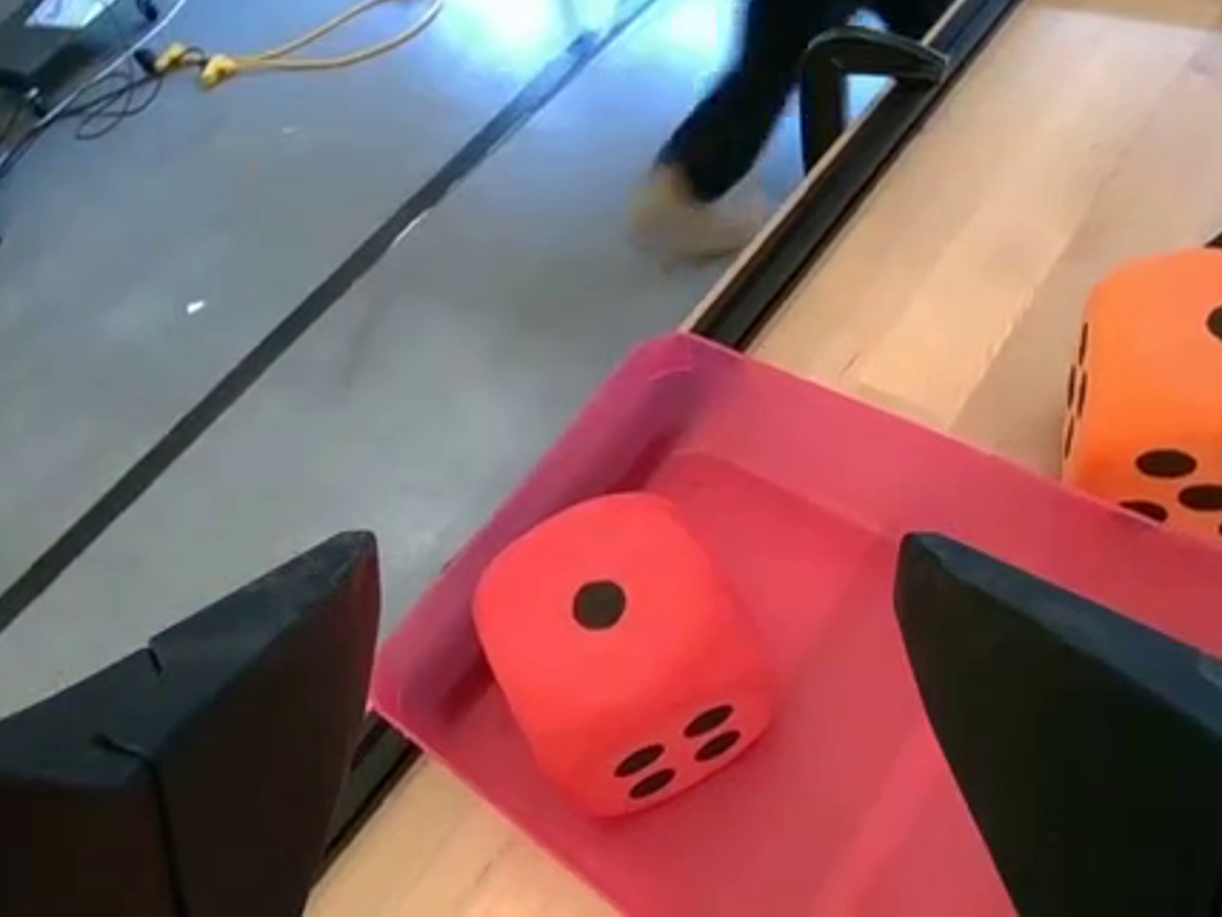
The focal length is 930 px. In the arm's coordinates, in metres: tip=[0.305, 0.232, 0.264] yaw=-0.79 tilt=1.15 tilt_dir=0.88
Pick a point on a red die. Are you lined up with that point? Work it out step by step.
Red die: at (618, 647)
Where the gripper would land if lowered straight down: below the image
Offset right in the image ≈ -0.024 m
Offset up in the image ≈ 0.085 m
Image right, in the arm's axes = (cos(yaw), sin(yaw)) = (cos(-0.79), sin(-0.79)) = (0.704, -0.710)
Image up, in the arm's axes = (-sin(yaw), cos(yaw)) = (0.710, 0.704)
Move = offset right * image right + offset up * image up = -0.024 * (0.704, -0.710) + 0.085 * (0.710, 0.704) = (0.043, 0.077) m
Target = tip + move = (0.305, 0.232) + (0.043, 0.077) = (0.348, 0.309) m
Distance to move = sqrt(0.043^2 + 0.077^2) = 0.088 m
Lined up (within 0.02 m)? 0.088 >= 0.02, so no
